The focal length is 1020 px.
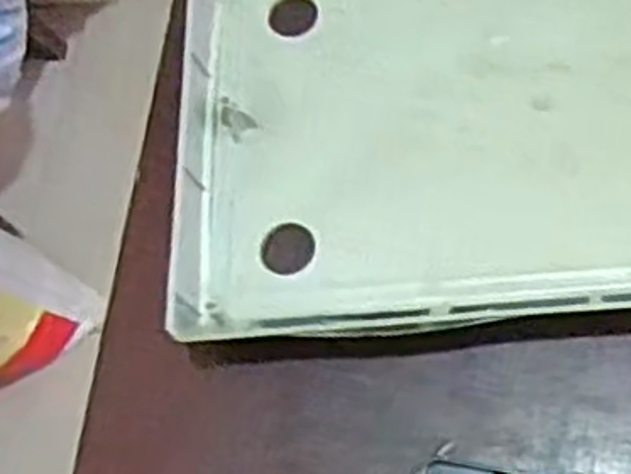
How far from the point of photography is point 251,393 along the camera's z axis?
22.13 inches

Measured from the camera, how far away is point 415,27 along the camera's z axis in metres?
0.623

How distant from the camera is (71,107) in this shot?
168.1cm

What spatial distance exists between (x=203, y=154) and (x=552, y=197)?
0.197 meters

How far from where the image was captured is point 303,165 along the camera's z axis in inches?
23.88

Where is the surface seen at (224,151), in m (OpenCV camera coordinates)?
(-0.048, -0.049, 0.610)

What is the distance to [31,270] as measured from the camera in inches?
53.94

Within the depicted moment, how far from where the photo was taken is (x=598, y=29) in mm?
595

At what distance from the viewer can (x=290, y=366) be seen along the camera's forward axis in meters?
0.561

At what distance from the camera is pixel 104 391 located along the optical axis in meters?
0.579

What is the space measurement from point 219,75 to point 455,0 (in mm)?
147

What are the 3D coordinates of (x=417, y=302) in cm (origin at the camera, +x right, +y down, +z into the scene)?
(5.5, 3.5, 54.7)

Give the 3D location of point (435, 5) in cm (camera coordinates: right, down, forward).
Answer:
(7.4, -14.1, 62.5)

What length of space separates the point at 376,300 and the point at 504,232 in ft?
0.266

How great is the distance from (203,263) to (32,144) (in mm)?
1127

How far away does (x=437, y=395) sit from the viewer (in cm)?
53.5
